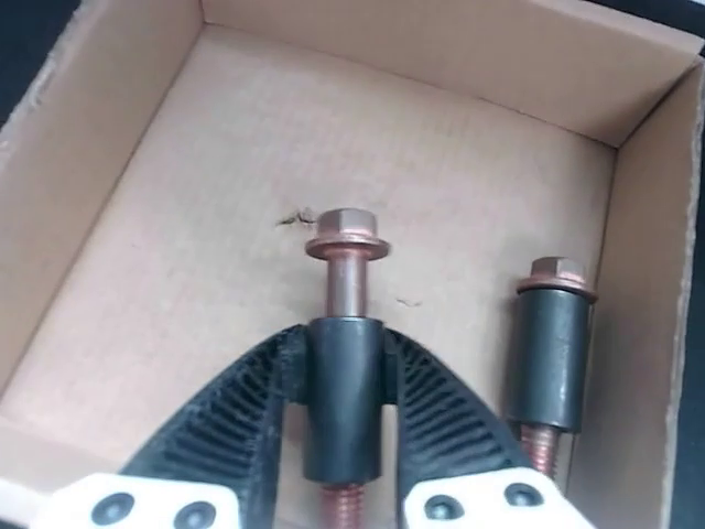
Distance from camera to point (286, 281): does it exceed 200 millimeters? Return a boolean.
false
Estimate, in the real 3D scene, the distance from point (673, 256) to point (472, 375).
62 millimeters
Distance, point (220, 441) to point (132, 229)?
96 millimeters
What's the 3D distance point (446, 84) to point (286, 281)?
89 millimeters
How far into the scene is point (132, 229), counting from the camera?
163 millimeters
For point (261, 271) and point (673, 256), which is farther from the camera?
point (261, 271)
